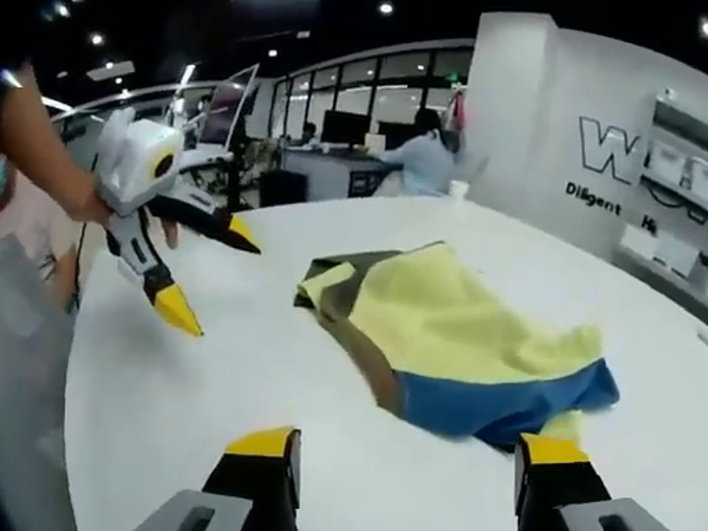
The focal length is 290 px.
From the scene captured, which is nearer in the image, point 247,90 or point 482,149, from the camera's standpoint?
point 247,90

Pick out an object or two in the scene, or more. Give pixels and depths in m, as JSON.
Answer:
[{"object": "garment", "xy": [455, 336], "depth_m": 0.281}]

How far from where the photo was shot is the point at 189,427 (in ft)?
0.557

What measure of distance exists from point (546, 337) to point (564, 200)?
96.94 inches

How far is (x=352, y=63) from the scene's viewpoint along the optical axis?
4330mm

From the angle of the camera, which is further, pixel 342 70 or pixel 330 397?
pixel 342 70

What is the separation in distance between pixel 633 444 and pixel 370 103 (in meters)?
4.908

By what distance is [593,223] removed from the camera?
1840mm

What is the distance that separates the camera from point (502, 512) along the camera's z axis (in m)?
0.120

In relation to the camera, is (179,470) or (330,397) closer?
(179,470)

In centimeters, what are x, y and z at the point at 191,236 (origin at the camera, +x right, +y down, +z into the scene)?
(-31.6, -6.4, 50.6)

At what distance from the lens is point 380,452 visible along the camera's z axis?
0.171 metres

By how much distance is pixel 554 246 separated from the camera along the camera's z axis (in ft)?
2.313

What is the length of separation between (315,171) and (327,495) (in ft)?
8.409

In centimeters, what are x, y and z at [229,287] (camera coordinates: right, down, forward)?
(-16.1, 2.4, 35.3)

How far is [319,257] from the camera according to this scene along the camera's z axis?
453mm

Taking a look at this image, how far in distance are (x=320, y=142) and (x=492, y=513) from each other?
2999 millimetres

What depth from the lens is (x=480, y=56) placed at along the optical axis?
2.092 meters
